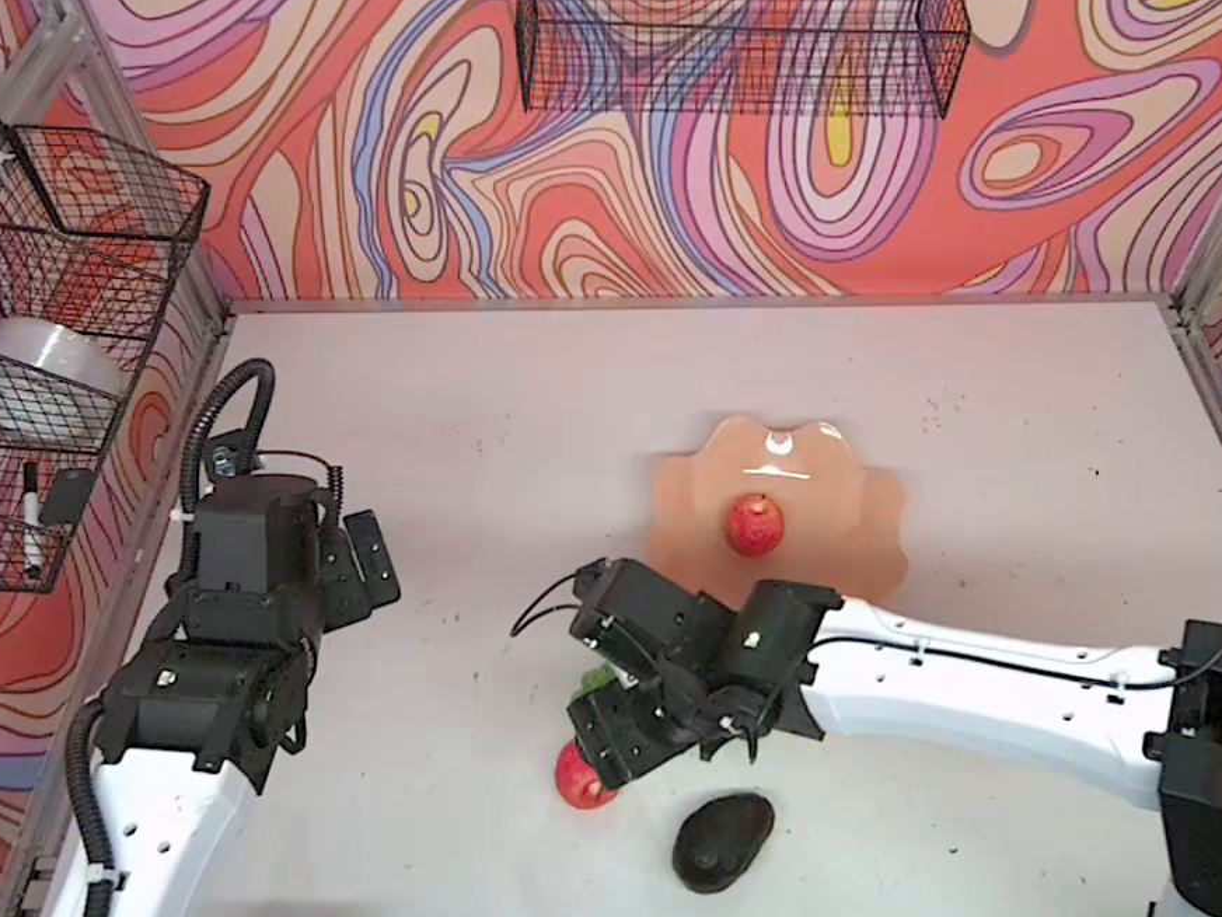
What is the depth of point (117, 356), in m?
0.76
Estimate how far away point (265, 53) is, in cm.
102.3
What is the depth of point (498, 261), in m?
1.23
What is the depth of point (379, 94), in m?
1.06
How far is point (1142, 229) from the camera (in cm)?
122.0
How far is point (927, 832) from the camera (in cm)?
85.1
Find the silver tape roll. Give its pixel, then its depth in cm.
(45, 359), 75.1 cm
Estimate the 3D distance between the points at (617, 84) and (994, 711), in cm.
76.5
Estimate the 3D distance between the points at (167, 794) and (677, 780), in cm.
48.9
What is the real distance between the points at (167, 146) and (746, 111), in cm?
62.2
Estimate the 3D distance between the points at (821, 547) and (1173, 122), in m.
0.61
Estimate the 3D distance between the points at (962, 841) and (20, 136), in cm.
95.7
